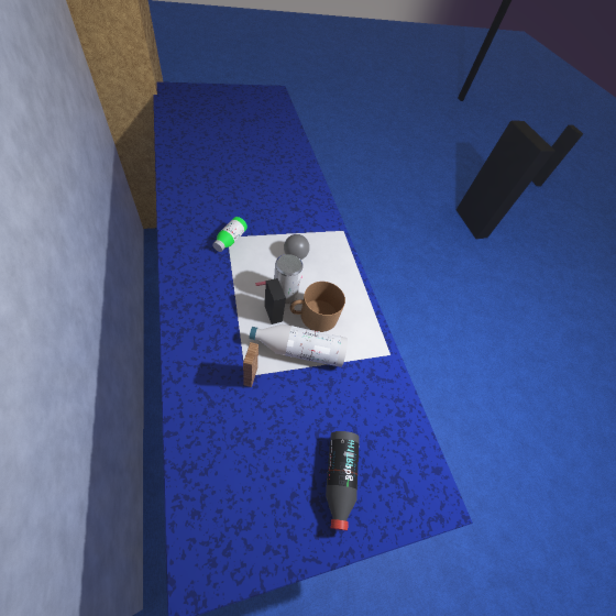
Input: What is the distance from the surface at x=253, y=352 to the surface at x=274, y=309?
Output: 15 cm
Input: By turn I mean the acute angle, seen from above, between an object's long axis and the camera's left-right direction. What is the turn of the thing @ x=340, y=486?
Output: 83 deg
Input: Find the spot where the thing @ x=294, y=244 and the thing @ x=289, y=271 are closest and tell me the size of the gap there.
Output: 7 cm
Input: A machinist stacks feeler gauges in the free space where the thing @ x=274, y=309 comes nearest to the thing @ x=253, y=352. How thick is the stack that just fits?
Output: 12 cm
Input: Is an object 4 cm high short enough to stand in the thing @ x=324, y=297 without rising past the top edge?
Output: Yep
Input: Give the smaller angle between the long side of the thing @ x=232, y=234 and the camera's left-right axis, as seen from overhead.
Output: 64 deg
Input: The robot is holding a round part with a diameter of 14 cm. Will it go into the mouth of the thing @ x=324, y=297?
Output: Nope
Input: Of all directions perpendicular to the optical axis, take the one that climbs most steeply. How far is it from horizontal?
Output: 35 deg
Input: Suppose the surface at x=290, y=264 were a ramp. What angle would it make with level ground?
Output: 0 deg
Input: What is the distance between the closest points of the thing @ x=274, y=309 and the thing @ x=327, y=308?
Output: 2 cm
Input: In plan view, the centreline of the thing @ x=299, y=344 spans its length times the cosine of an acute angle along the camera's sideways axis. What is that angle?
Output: 9 deg
